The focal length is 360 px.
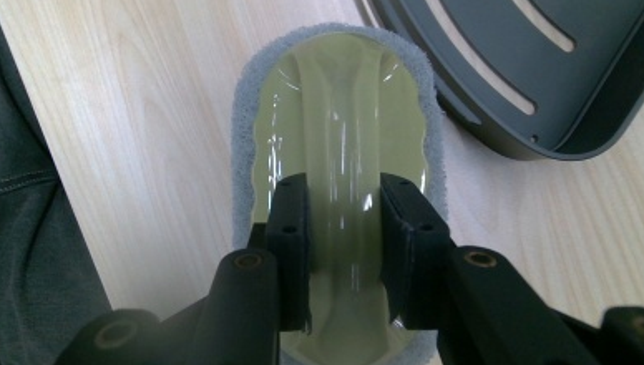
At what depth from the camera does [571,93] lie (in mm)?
210

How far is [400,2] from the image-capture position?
8.03 inches

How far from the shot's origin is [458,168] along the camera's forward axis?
0.215m

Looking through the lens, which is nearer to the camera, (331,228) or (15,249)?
(331,228)

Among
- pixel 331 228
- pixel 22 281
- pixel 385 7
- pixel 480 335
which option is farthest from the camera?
pixel 22 281

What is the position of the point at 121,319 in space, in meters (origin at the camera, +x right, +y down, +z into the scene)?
(-0.034, 0.023, 0.059)

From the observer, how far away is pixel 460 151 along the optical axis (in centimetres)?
21.4

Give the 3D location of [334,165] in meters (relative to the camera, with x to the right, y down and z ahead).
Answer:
(0.003, -0.004, 0.093)

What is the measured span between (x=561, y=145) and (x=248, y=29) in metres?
0.192

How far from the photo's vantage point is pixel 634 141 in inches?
8.30

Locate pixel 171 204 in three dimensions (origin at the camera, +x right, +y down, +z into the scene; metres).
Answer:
(-0.092, 0.014, 0.218)

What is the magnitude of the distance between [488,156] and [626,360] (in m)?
0.169

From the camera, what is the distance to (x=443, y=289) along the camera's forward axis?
78mm

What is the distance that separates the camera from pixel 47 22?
0.211m

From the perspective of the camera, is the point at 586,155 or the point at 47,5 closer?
the point at 586,155

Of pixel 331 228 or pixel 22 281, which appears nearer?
pixel 331 228

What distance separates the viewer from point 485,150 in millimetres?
214

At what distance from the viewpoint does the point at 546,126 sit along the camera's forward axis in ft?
0.693

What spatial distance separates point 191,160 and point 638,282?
0.275 m

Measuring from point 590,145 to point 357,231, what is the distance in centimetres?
14.9

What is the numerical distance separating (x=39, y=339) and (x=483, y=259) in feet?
1.157

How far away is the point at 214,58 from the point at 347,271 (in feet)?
0.555

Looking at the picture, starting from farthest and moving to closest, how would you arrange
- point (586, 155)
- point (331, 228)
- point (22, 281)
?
point (22, 281) > point (586, 155) > point (331, 228)
